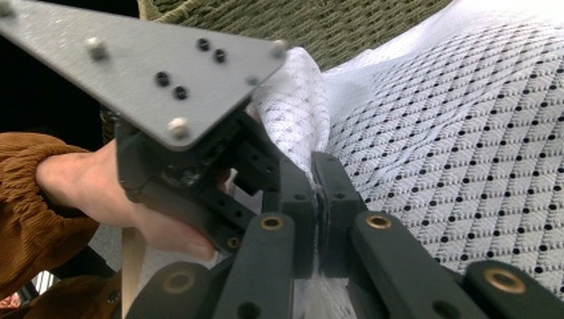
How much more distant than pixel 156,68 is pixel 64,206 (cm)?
Something like 10.8 centimeters.
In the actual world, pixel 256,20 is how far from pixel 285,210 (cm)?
approx 21.4 centimeters
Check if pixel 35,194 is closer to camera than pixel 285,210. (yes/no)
No.
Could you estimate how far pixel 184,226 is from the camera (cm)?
Close to 14.3 centimeters.
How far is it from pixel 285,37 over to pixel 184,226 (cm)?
Roughly 19.5 centimeters in a straight line.
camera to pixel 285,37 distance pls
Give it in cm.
It's about 26.3 centimeters away.
